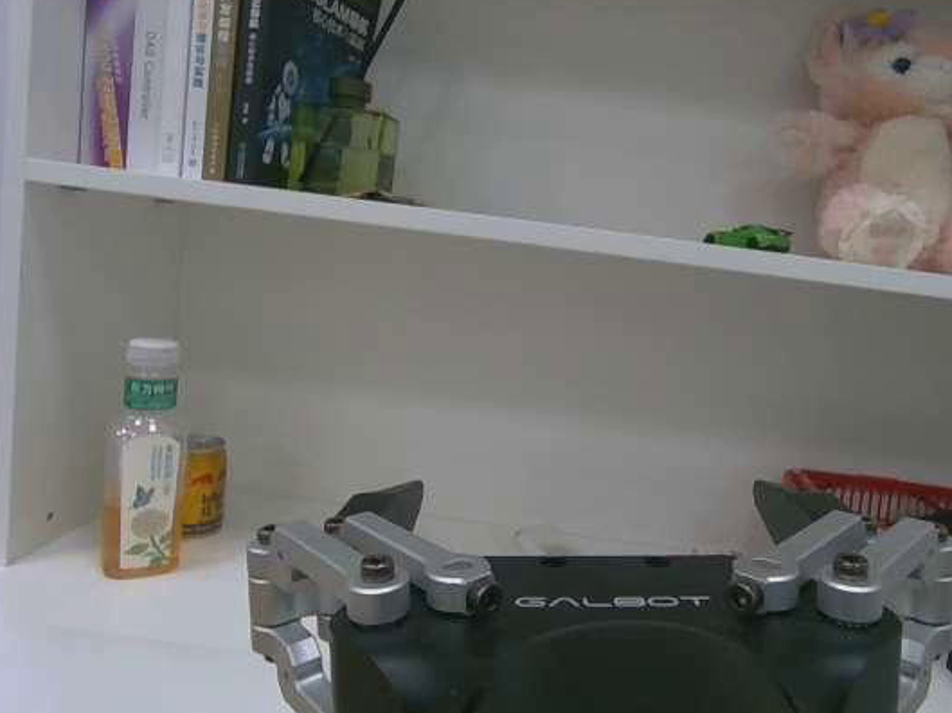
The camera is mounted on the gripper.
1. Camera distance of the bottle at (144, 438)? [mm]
598 millimetres.
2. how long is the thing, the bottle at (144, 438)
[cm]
20.9 centimetres.
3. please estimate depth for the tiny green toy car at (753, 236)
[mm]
609 millimetres.
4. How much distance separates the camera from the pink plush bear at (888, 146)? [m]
0.676 metres.
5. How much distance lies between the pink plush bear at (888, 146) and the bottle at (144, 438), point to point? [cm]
72.4 centimetres.
